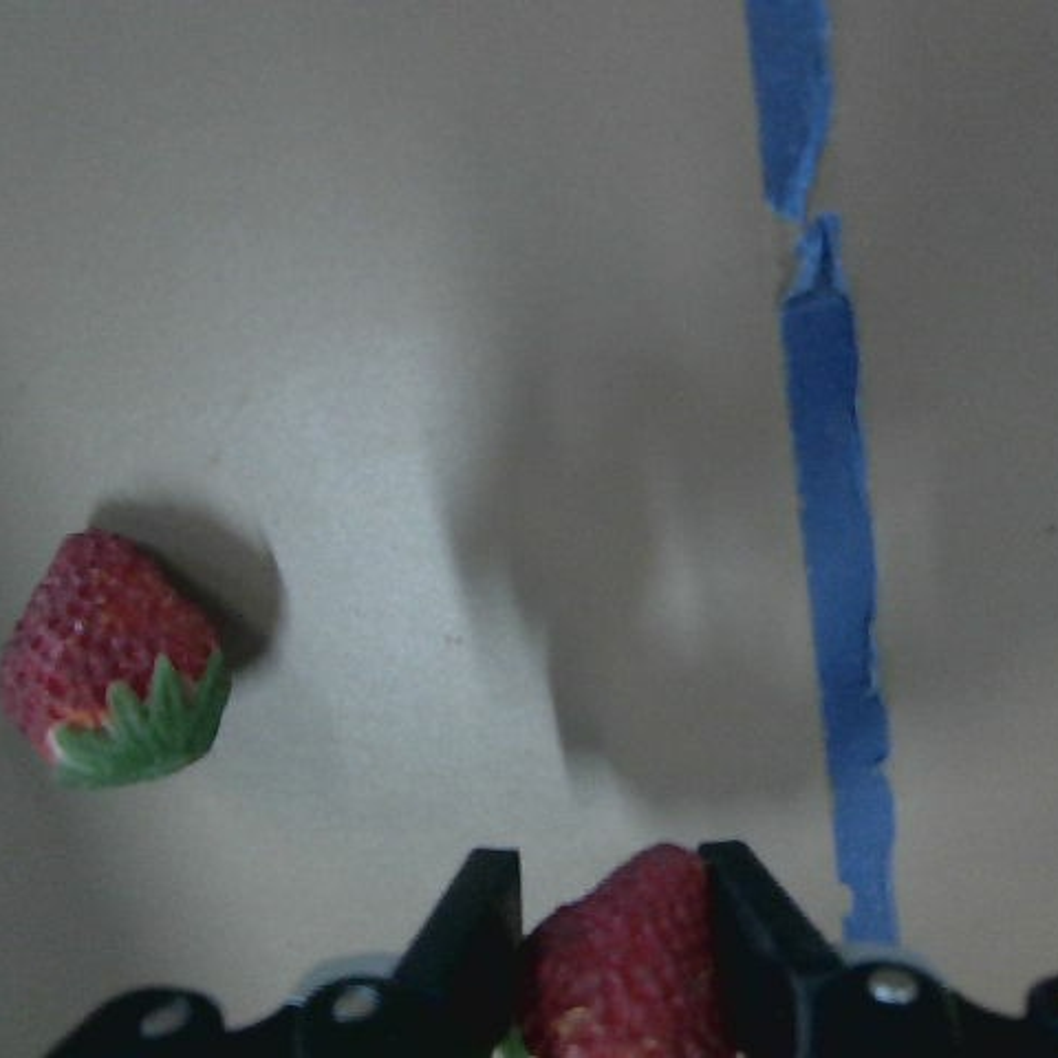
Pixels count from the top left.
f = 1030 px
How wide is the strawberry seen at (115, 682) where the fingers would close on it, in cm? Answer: ~3.4 centimeters
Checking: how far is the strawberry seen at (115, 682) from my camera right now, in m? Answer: ~0.146 meters
